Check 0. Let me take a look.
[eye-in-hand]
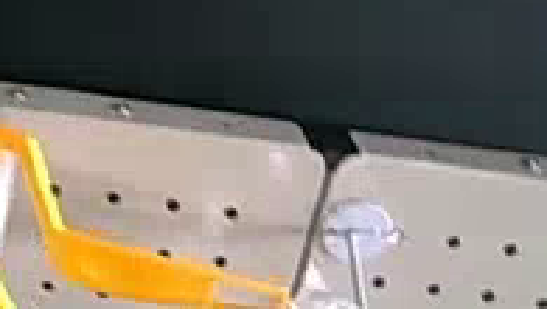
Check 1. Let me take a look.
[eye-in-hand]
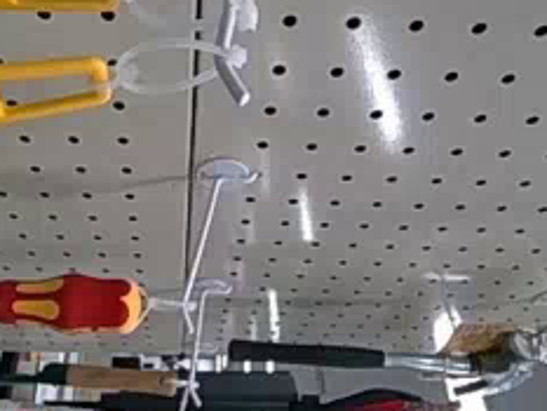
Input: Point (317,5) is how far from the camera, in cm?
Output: ~23.2cm
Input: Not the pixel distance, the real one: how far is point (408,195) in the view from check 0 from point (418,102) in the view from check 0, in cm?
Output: ~4.9cm
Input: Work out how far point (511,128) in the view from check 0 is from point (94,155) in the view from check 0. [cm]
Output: ~21.4cm
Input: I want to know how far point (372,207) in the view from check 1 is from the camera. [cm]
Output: ~39.4cm
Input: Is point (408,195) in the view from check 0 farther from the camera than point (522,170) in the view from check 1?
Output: no
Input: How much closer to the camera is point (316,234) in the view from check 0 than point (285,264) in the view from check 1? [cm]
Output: 15.9cm
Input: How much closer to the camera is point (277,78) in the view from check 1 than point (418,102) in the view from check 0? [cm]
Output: 6.3cm
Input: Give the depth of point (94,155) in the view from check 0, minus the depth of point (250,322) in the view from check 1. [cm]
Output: -34.7cm
